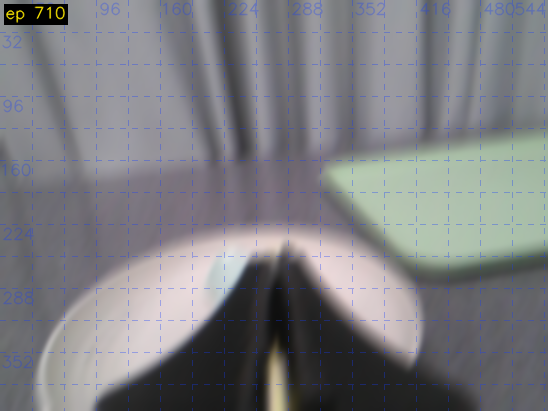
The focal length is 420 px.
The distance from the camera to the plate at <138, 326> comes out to 274 mm.
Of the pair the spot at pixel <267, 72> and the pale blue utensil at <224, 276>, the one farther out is the spot at pixel <267, 72>.
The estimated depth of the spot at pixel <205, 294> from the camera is 301 mm.
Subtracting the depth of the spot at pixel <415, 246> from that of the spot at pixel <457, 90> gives 331 mm.
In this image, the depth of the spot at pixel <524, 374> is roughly 208 mm.
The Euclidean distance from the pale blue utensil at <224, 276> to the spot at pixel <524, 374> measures 188 mm.
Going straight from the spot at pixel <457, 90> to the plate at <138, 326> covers 597 mm.
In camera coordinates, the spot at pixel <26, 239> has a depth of 434 mm.
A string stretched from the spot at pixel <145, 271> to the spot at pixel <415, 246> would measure 209 mm.
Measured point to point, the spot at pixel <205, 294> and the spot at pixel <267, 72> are 405 mm apart.
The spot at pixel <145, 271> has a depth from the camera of 304 mm.
